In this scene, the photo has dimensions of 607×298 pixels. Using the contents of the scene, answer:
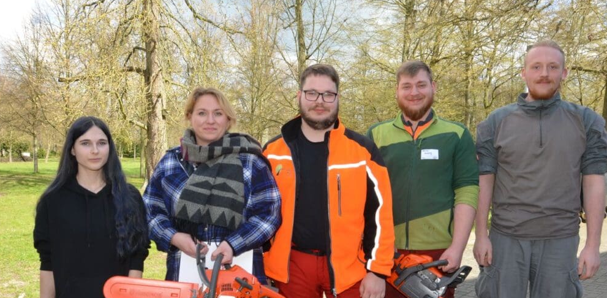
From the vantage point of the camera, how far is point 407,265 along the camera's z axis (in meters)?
2.85

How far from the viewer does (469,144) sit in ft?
10.5

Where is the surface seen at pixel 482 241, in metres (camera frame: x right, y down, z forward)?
(1.26, 0.65, 3.22)

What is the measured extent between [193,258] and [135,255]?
402 millimetres

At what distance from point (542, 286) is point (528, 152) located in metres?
0.90

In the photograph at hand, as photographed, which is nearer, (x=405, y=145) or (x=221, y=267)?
(x=221, y=267)

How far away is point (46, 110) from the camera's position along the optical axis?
1549 centimetres

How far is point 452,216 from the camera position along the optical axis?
126 inches

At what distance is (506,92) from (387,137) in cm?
1331

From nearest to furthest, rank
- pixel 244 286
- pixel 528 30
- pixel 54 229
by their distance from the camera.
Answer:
pixel 244 286 < pixel 54 229 < pixel 528 30

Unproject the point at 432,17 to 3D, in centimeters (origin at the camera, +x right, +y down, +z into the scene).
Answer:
(282, -286, 997)

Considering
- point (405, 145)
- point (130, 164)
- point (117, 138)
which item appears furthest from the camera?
point (130, 164)

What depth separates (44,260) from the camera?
8.88ft

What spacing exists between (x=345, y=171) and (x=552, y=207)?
56.0 inches

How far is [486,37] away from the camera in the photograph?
9.21 m

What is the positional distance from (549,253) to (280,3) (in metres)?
12.6

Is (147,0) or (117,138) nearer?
(147,0)

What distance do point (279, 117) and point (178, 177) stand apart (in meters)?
12.3

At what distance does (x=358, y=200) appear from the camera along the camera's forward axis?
2.84 metres

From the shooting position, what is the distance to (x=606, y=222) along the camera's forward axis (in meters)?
11.4

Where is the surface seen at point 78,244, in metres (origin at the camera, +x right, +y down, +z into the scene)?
(-1.31, 0.55, 2.67)

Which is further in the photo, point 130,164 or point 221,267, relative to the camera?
point 130,164

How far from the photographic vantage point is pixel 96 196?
9.16 ft
